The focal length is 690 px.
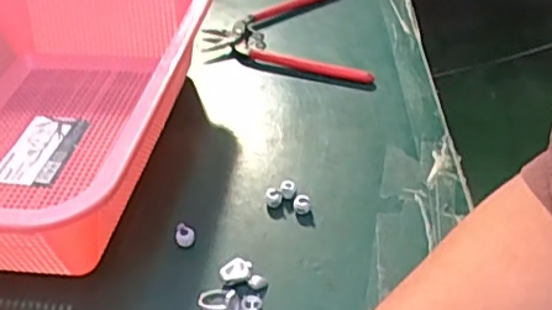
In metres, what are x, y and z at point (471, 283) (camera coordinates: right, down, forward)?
(0.078, 0.052, 0.276)

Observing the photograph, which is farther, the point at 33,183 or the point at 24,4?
the point at 24,4

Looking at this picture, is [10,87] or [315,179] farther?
[10,87]

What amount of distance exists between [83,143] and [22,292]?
123 millimetres

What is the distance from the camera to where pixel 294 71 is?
0.517 metres

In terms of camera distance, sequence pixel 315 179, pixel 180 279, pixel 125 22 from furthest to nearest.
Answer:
pixel 125 22 > pixel 315 179 > pixel 180 279

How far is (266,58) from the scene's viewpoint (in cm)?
53.0

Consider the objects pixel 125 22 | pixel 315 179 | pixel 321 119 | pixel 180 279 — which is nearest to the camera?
pixel 180 279

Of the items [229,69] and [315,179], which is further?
[229,69]

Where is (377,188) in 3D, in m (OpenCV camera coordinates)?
(0.061, 0.020, 0.415)

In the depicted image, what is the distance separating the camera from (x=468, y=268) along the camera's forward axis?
0.282m

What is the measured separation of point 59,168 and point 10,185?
1.23 inches

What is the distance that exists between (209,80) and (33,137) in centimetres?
13.7

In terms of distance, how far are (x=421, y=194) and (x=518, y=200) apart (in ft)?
0.344

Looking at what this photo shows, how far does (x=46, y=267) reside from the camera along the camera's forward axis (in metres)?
0.378

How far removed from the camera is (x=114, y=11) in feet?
1.714

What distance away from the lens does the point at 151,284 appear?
378 mm

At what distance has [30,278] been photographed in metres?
0.379

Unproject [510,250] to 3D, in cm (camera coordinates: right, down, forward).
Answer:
(9.8, 4.0, 28.7)

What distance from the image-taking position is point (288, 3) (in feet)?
1.945

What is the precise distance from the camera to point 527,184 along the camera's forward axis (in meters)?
0.319

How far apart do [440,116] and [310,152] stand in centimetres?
9.7
